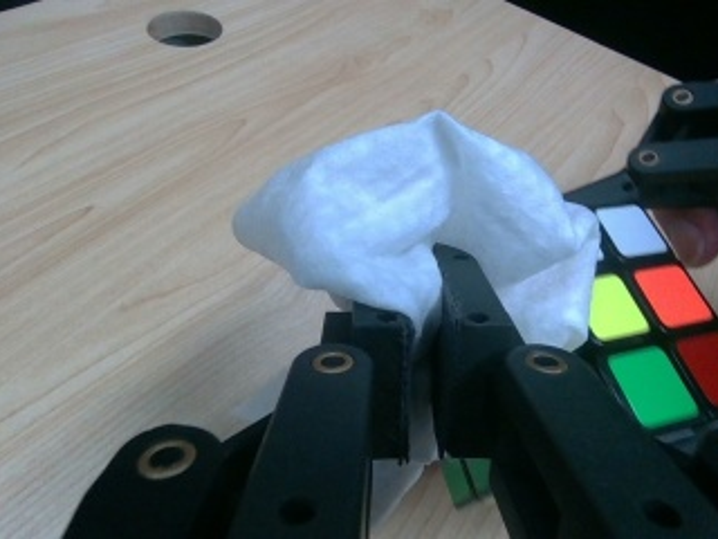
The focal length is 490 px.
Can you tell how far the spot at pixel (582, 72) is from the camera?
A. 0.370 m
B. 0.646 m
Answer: A
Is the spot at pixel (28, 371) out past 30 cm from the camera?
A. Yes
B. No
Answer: B
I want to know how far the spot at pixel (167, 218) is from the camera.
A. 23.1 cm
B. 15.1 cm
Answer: A
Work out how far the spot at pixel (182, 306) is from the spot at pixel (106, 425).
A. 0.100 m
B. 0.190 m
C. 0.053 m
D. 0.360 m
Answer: C
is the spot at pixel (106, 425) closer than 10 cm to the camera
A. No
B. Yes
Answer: A
